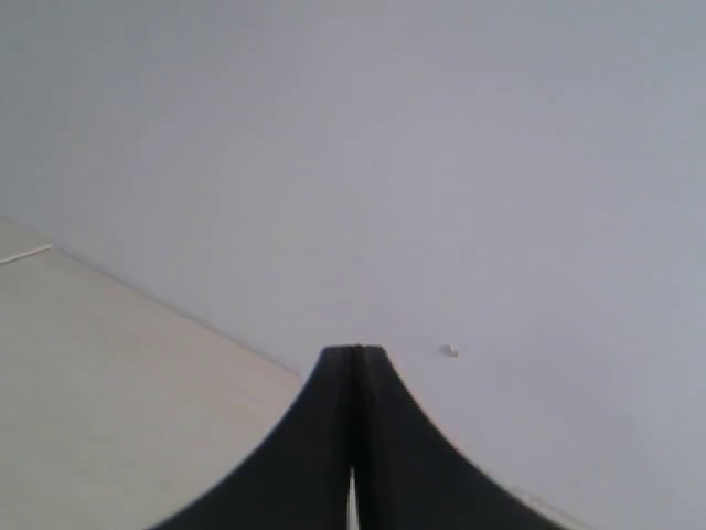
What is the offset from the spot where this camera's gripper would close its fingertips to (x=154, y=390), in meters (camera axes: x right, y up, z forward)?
(-0.197, -0.117, 0.425)

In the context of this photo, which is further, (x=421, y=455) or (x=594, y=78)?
(x=594, y=78)

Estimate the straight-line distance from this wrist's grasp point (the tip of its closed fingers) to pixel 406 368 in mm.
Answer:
615

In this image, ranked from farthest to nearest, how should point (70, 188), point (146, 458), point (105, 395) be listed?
point (70, 188), point (105, 395), point (146, 458)

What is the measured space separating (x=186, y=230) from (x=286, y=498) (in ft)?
2.155

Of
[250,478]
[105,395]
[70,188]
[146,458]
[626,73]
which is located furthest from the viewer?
[70,188]

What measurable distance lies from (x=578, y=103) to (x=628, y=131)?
2.63 inches

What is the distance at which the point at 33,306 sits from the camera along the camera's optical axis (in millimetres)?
574

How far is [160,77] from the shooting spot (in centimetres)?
64.5

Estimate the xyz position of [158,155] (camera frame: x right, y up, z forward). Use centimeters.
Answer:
(-23.6, 10.4, 66.7)

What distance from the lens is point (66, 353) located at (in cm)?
52.9

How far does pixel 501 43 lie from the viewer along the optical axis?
2.005ft

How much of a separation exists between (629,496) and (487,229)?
42.1 centimetres

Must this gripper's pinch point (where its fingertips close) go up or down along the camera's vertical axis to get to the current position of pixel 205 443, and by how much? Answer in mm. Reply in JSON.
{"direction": "down", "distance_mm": 157}

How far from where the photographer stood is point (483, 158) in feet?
2.113

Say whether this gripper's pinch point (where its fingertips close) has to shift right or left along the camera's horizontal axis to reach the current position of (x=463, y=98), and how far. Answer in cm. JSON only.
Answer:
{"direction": "right", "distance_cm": 12.9}

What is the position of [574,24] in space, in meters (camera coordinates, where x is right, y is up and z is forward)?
(0.245, 0.236, 0.601)

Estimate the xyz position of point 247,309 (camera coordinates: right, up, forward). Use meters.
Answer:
(-0.135, -0.090, 0.709)

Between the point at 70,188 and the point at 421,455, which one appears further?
the point at 70,188

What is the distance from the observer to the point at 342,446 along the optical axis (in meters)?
0.084

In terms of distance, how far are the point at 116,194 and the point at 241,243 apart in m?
0.165

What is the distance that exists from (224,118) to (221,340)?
0.284 m

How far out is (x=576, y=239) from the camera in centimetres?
66.2

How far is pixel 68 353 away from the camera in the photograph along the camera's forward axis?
531 millimetres

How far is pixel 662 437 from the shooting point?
28.23 inches

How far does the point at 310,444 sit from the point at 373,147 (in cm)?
58.9

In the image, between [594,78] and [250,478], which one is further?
[594,78]
